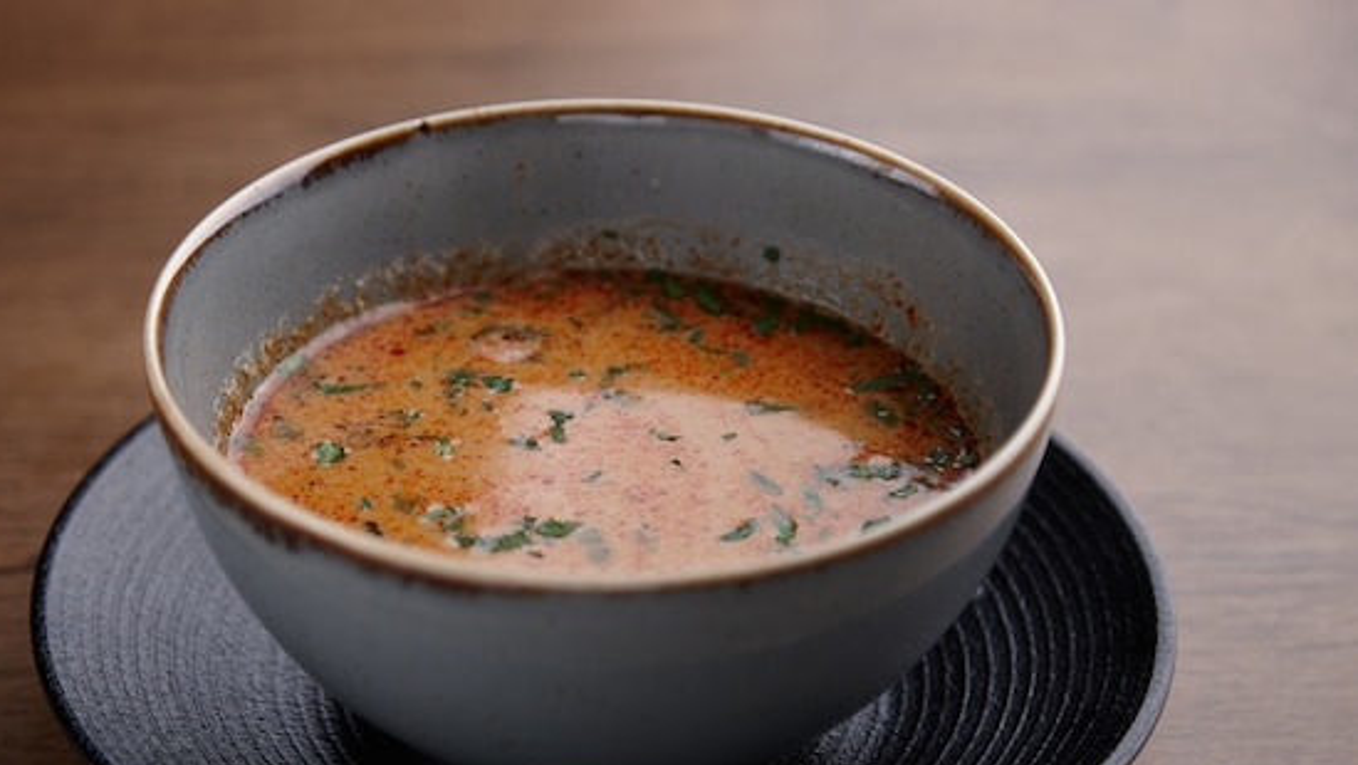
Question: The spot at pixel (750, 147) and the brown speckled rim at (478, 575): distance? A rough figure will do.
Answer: 15 centimeters

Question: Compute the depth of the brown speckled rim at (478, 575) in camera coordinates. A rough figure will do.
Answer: 40 centimeters

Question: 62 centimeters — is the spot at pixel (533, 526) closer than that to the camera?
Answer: yes

